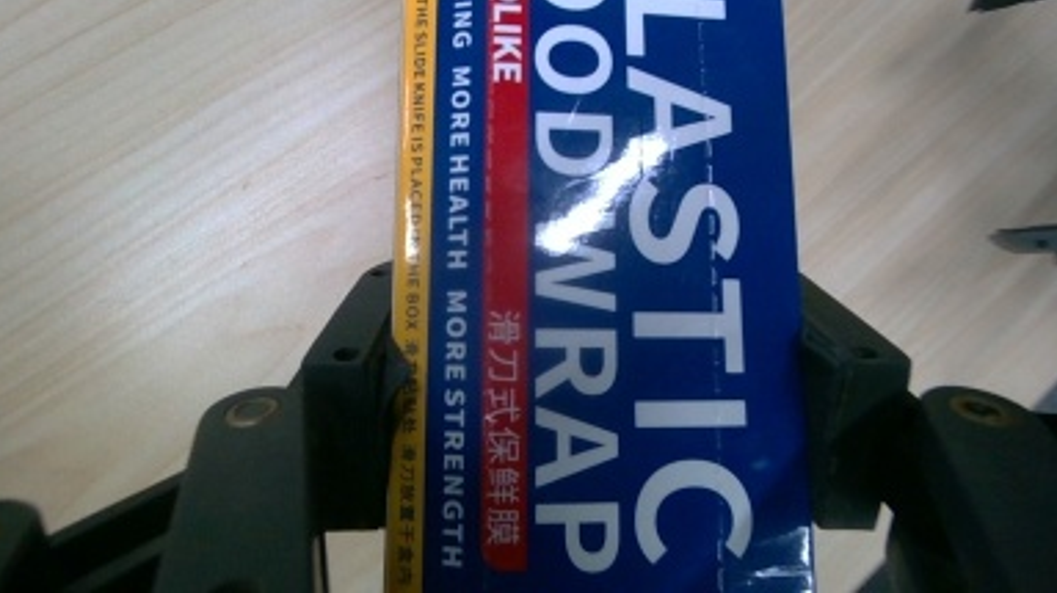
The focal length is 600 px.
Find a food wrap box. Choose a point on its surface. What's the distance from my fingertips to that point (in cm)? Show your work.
Where the fingertips would meet: at (567, 302), depth ≈ 11.4 cm
Food wrap box: at (600, 461), depth ≈ 7.7 cm
Forward = object depth − fingertip depth = 7.7 − 11.4 = -3.7 cm
Right of the fingertips ≈ 0.1 cm
Down from the fingertips ≈ 1.8 cm
Straight-line distance = √(forward² + right² + down²) = √((-3.7)² + 0.1² + 1.8²) = 4.1 cm
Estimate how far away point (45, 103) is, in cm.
19.2
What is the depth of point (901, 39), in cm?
26.9
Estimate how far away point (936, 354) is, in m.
0.275
